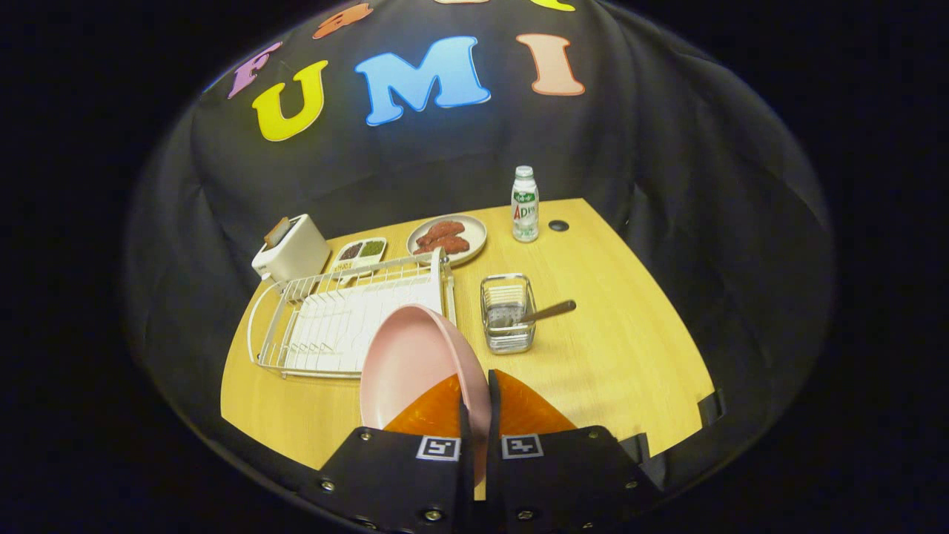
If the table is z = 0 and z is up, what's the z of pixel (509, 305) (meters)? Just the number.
0.028
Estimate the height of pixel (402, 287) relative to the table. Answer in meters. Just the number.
0.015
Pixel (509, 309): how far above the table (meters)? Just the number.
0.024
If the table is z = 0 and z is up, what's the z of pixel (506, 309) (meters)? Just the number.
0.025
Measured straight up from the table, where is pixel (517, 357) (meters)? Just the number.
0.000
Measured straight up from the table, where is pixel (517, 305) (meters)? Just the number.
0.028
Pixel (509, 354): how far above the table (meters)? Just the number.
0.000
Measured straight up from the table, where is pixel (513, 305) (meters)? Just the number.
0.028
